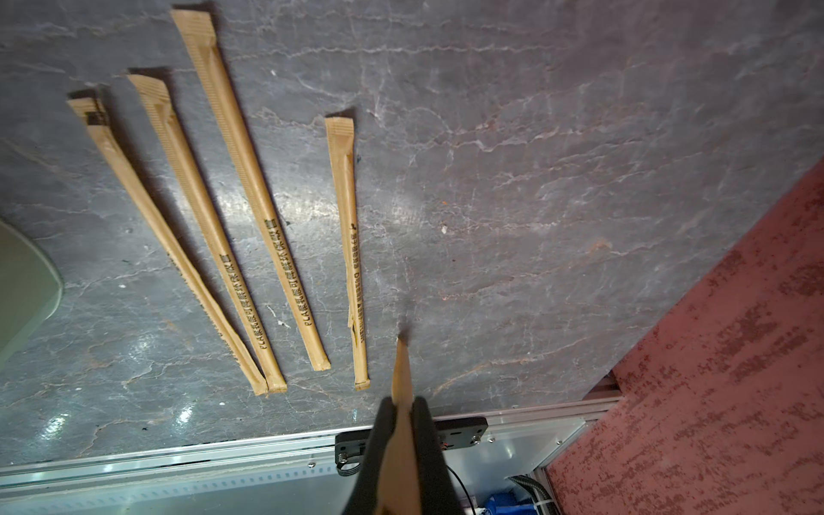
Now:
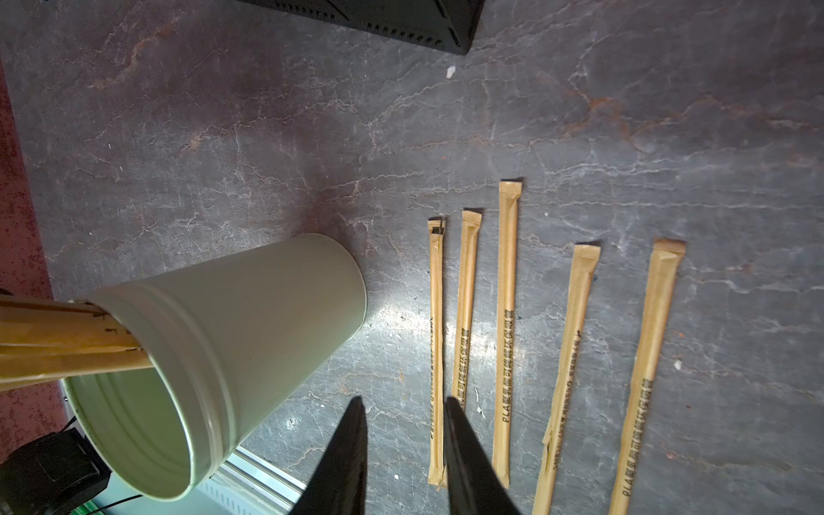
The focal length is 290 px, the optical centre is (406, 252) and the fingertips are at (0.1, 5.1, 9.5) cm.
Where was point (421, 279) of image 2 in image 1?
[121, 202]
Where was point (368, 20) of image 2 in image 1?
out of view
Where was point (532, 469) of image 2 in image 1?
[346, 346]
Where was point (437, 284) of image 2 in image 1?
[148, 206]
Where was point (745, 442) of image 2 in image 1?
[490, 272]
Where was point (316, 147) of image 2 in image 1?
out of view
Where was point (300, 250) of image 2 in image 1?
out of view
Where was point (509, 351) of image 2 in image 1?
[287, 262]
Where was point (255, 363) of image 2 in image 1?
out of view
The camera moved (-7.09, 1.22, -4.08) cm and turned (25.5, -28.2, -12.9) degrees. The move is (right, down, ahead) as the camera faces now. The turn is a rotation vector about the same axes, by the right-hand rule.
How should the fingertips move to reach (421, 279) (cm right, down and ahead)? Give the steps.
Match in image 1: (121, 202)
Lens distortion: small
Without the rotation = (121, 202) rotated by (-25.5, 28.2, 12.9) degrees = (323, 297)
Parallax in x = 323 − 421 = -98 px
Pixels from centre = 323 − 406 = -83 px
Depth = (focal length × move right − pixels from centre × move ahead) / parallax = (290 × (-7.09) − (-83) × (-4.08)) / (-98) = (-2056.1 − 338.64) / (-98) = -2394.74 / (-98) = 24.4 cm
Right of the camera ≈ 1.2 cm
Down from the camera ≈ 2.1 cm
From the fingertips = (right, down, depth) − fingertips = (1.2, 2.1, 24.4) − (0.1, 5.1, 9.5) = (1.1, -3.0, 14.9) cm
Between the fingers? no
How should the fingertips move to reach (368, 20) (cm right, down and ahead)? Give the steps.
Match in image 1: out of view, so can't triangulate
Depth ≈ 19.0 cm
Right of the camera ≈ -2.5 cm
Down from the camera ≈ -14.2 cm
From the fingertips = (right, down, depth) − fingertips = (-2.5, -14.2, 19.0) − (0.1, 5.1, 9.5) = (-2.6, -19.3, 9.5) cm
Between the fingers? no
